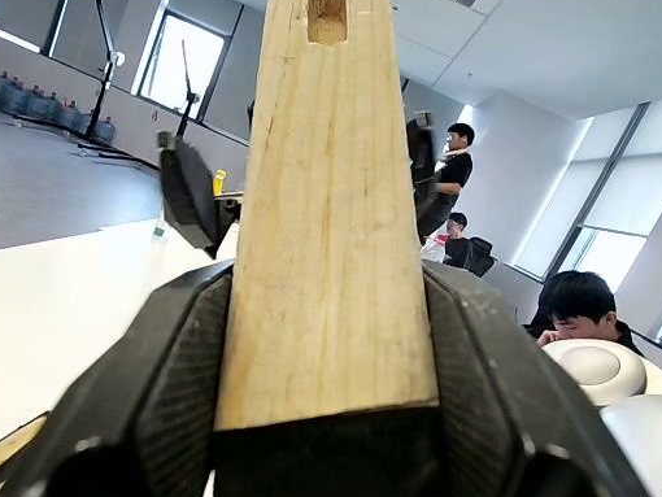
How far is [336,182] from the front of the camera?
3.64 inches

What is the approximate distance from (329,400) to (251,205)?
0.152ft

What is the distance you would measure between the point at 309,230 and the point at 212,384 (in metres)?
0.04

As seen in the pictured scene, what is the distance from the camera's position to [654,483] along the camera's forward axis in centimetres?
16.5

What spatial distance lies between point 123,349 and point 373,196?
0.191 ft

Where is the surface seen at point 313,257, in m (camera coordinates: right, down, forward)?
(-0.004, 0.002, 0.084)

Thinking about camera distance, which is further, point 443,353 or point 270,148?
point 270,148

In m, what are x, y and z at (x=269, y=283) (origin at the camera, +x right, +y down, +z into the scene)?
(-0.013, 0.007, 0.081)

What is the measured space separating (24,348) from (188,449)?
56.6 centimetres

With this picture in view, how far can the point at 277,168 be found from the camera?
0.311 feet

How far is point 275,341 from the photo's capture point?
7.5 cm

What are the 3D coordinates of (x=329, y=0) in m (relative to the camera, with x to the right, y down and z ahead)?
(-0.001, -0.077, 0.123)

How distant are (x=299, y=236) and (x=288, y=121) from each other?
0.03m

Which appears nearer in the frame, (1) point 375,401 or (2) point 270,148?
(1) point 375,401

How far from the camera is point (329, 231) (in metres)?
0.09

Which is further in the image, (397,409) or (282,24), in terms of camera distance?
(282,24)

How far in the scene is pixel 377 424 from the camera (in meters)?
0.07

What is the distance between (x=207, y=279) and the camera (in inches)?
3.11

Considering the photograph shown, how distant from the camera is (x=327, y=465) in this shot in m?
0.07

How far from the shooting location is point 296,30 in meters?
0.11

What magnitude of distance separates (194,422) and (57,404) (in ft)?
0.06
